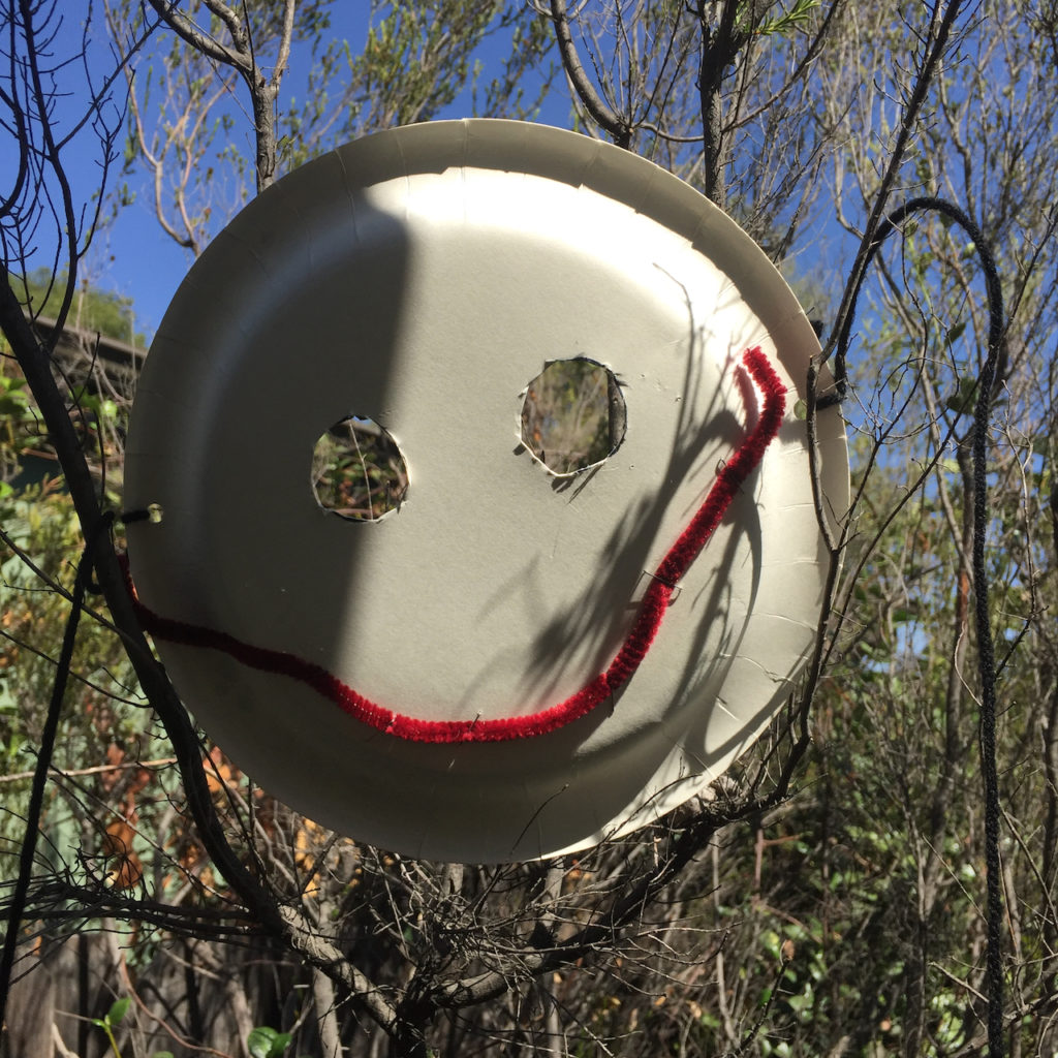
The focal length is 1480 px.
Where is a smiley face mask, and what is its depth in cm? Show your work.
Location: (479, 533)
Opposite edges: (453, 126), (505, 856)
Span in the image = √((505 − 453)² + (856 − 126)²) = 732 px
True span ≈ 23.1 cm
Depth = focal length × true span ÷ span in the image = 1480 × 23.1 ÷ 732 = 46.7 cm
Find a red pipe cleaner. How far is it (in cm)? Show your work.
Location: (576, 701)
Opposite edges: (158, 636), (777, 431)
Span in the image = √((777 − 158)² + (636 − 431)²) = 652 px
True span ≈ 20.4 cm
Depth = focal length × true span ÷ span in the image = 1480 × 20.4 ÷ 652 = 46.3 cm
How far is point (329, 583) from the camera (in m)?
0.461
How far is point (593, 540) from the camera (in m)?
0.468
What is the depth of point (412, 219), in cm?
46.8
